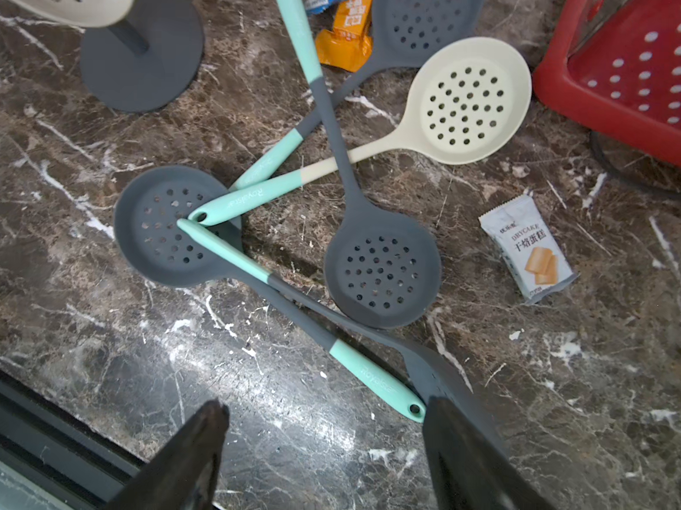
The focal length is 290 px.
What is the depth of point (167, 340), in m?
0.287
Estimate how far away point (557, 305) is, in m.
0.270
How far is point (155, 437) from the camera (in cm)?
27.7
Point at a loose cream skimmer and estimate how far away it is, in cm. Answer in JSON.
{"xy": [470, 99], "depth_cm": 27.6}
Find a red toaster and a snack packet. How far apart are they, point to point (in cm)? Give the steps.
Red toaster: pixel (656, 75), depth ≈ 21.7 cm
Snack packet: pixel (529, 248), depth ≈ 26.3 cm
Gap across the image ≈ 13.6 cm
Depth gap = 26.3 - 21.7 = 4.6 cm
Total distance = √(gap across the image² + depth gap²) = √(13.6² + 4.6²) = 14.4 cm
